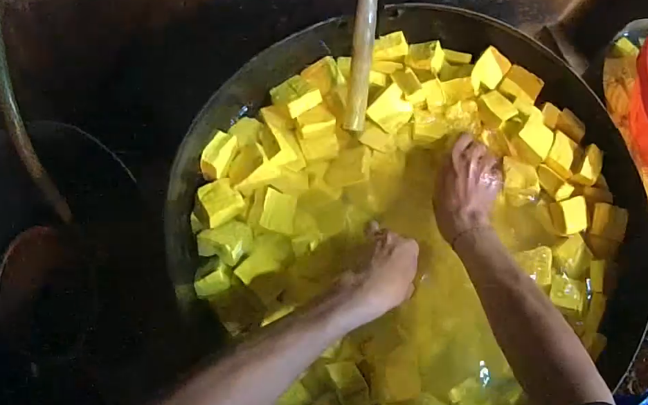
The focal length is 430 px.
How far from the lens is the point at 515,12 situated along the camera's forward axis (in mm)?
1158

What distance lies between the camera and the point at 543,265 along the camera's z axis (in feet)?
1.571

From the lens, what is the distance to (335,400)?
0.444 m

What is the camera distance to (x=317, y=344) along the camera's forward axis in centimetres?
33.8

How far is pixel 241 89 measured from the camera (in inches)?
20.09

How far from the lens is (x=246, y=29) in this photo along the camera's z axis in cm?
101.6

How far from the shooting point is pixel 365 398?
44.0 centimetres

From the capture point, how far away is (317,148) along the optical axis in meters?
0.544
